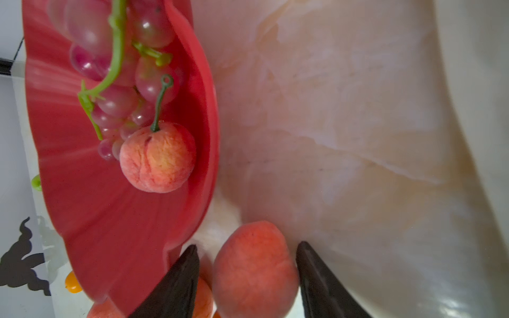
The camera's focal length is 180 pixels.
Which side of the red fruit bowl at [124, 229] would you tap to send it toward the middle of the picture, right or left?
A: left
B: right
A
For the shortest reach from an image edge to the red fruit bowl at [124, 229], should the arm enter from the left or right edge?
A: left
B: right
A
